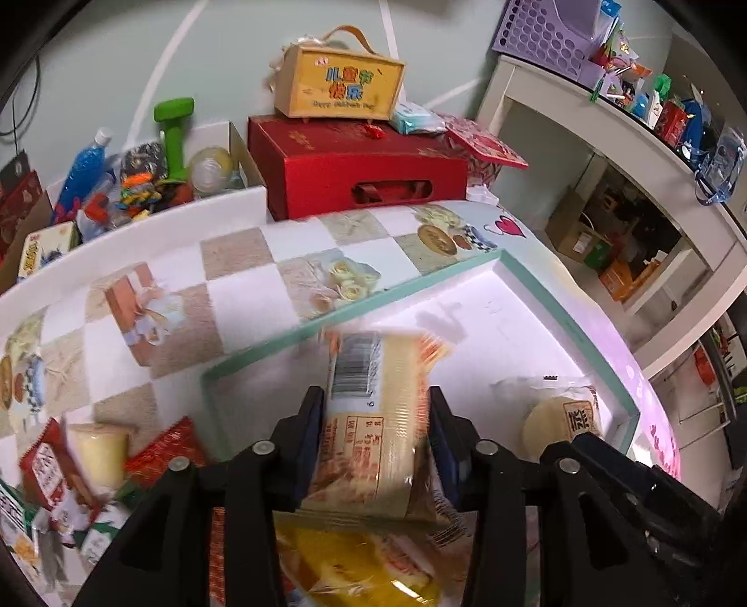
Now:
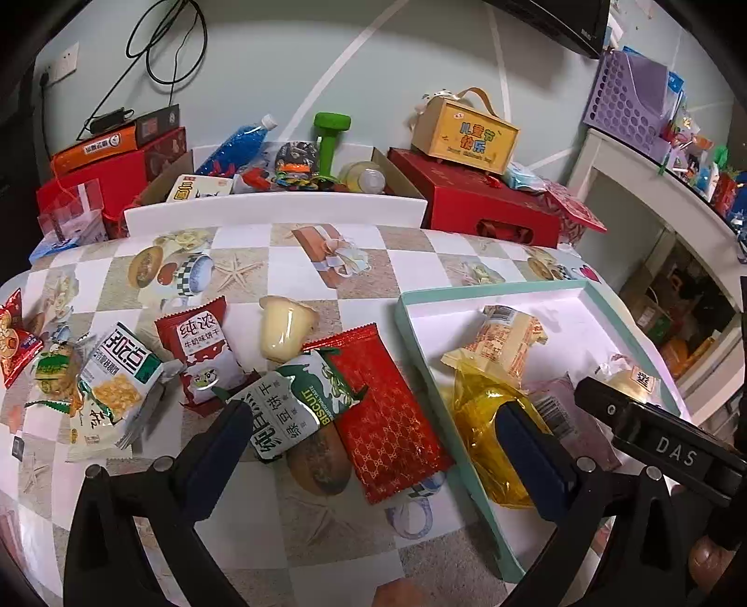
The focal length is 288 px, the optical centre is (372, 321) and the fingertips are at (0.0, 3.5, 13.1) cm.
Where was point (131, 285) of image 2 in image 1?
[2, 409]
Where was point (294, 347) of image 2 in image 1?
[113, 473]
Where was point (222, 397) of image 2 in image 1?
[79, 543]
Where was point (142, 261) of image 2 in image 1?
[1, 377]
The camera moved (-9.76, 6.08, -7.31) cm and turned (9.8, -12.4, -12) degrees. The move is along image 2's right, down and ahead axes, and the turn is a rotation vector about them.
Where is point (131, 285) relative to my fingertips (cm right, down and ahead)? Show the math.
Match in image 1: (2, 409)
Lens distortion: too large to triangulate
Depth by eye ≈ 20.5 cm
Right of the camera ≈ -23.3 cm
Down from the camera ≈ -3.4 cm
Offset = (right, down, depth) - fingertips = (-23.3, -3.4, 20.5) - (0.0, 3.5, 13.1) = (-23.3, -6.9, 7.4) cm
Between the fingers? no
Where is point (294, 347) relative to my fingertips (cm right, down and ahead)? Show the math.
Match in image 1: (113, 473)
Lens distortion: too large to triangulate
Depth by eye ≈ 19.2 cm
Right of the camera = (x - centre x) × depth / focal length = (294 - 372) × 19.2 / 288 = -5.2 cm
Down from the camera = (y - centre y) × depth / focal length = (347 - 321) × 19.2 / 288 = 1.7 cm
Offset = (right, down, depth) - fingertips = (-5.2, 1.7, 19.2) - (0.0, 3.5, 13.1) = (-5.2, -1.8, 6.1) cm
Between the fingers? no
